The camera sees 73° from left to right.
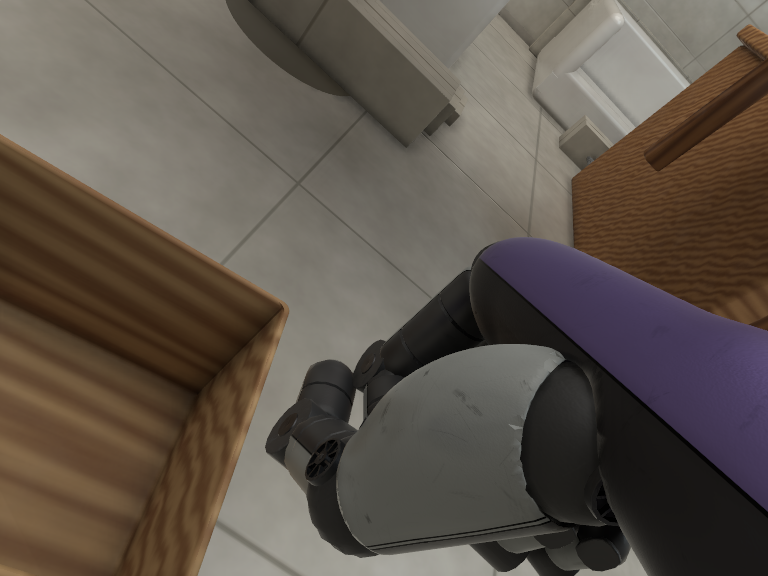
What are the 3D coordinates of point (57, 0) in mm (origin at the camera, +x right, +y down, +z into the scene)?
(-537, -473, 858)

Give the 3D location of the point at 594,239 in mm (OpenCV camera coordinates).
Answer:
(679, -156, 1682)

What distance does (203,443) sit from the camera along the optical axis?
476 millimetres

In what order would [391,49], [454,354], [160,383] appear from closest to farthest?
[454,354] < [160,383] < [391,49]

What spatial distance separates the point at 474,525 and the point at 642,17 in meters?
3.64

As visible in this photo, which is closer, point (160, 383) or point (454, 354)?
point (454, 354)

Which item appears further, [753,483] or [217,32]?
[217,32]

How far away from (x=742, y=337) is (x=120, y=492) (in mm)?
573

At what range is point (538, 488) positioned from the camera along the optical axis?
122mm

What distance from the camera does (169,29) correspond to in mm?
1008

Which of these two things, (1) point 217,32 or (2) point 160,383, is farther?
(1) point 217,32

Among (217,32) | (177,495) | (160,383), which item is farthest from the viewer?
(217,32)

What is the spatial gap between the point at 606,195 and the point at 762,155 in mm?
563

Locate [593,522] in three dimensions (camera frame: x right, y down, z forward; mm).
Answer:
(49, 54, 121)

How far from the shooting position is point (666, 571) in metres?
0.09

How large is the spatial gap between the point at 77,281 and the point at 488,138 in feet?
5.16

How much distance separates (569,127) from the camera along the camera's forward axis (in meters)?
2.58

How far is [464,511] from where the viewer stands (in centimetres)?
13.2

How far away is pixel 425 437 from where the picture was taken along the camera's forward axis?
136mm

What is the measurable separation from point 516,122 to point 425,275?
133.6 centimetres

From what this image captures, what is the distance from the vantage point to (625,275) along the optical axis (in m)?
0.15

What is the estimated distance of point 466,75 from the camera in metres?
2.08

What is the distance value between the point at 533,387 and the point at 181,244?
41.1 cm
